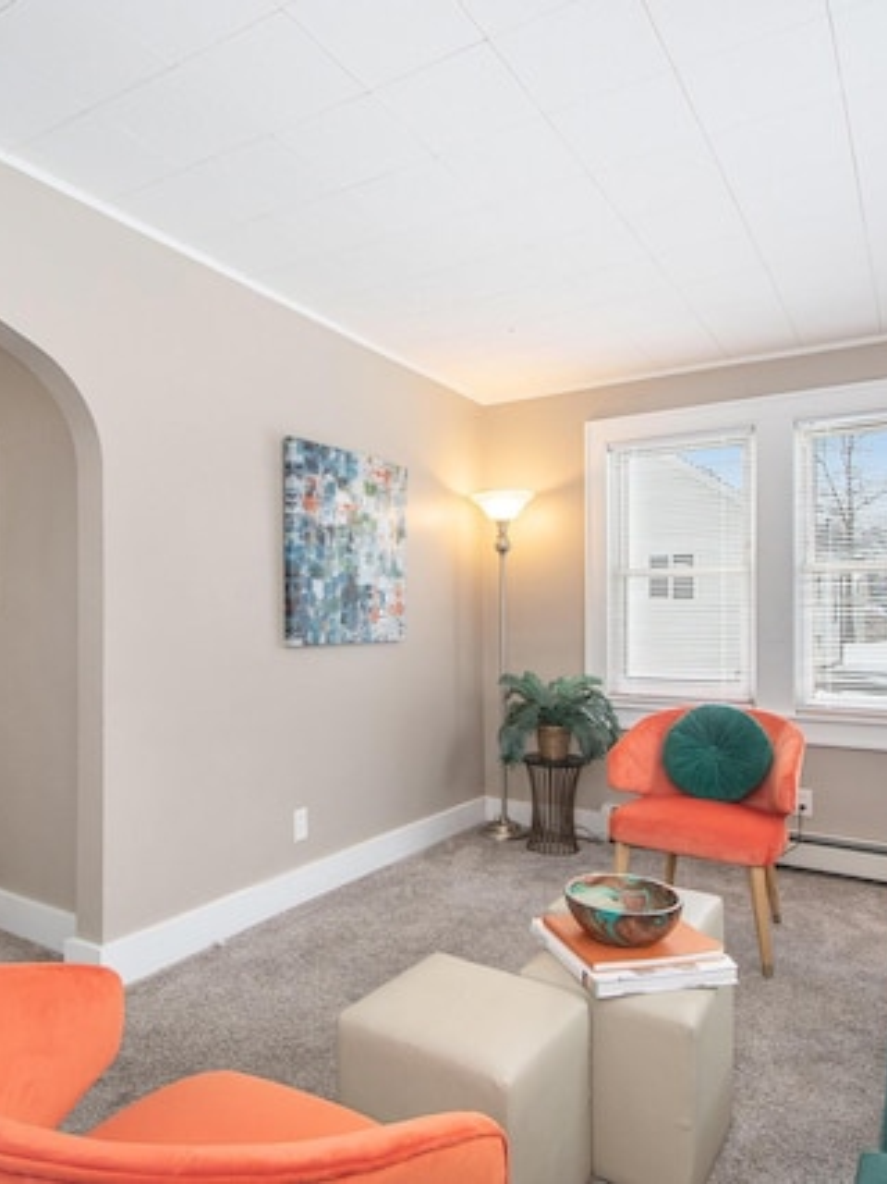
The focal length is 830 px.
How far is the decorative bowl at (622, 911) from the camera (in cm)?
182.3
